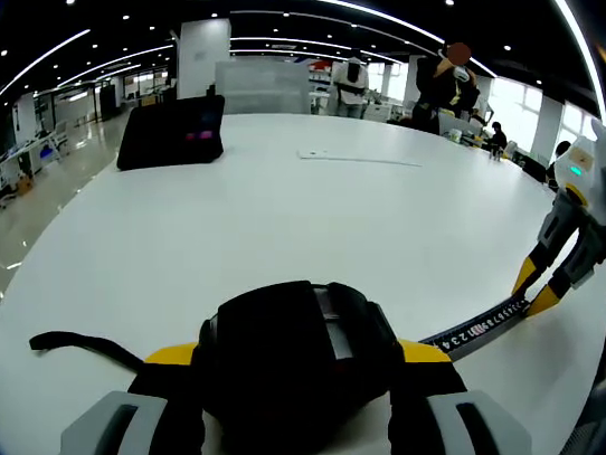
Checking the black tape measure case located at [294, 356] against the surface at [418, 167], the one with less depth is the black tape measure case located at [294, 356].
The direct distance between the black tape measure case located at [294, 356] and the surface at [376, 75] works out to 701.4 centimetres.
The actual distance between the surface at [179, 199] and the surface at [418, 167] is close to 51.1 centimetres.
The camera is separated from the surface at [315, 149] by 52.0 centimetres.
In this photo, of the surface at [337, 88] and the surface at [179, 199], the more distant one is the surface at [337, 88].
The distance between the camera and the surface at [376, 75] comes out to 529.3 centimetres.
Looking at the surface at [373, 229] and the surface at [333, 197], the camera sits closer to the surface at [373, 229].
